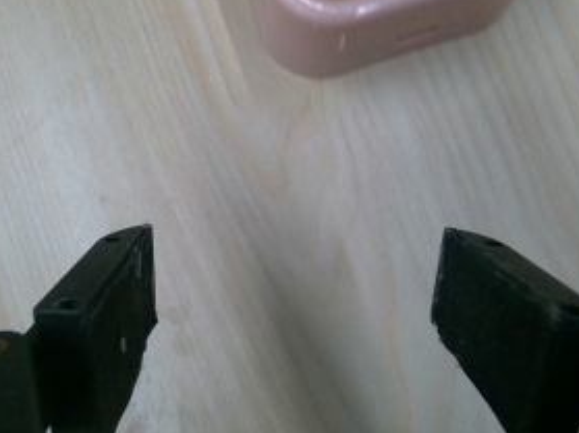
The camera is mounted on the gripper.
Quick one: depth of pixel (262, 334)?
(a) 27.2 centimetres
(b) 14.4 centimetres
(b)
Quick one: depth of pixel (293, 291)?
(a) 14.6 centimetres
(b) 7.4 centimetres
(a)
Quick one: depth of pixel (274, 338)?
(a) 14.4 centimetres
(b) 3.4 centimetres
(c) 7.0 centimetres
(a)
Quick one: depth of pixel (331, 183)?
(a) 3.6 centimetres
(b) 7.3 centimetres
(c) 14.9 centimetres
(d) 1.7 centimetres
(c)
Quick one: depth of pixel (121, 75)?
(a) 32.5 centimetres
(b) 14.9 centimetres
(b)
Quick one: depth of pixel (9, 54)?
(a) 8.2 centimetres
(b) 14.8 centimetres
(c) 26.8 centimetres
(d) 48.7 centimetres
(b)
